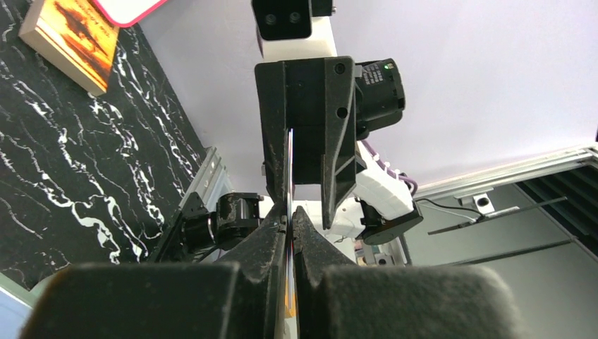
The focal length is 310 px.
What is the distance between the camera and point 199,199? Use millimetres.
about 637 mm
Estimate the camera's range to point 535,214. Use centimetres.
about 319.8 cm
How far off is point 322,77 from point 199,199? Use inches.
about 19.1 in
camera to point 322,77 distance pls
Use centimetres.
about 22.3 cm
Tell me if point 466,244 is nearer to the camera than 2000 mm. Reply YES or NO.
NO
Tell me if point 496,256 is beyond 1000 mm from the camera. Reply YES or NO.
YES
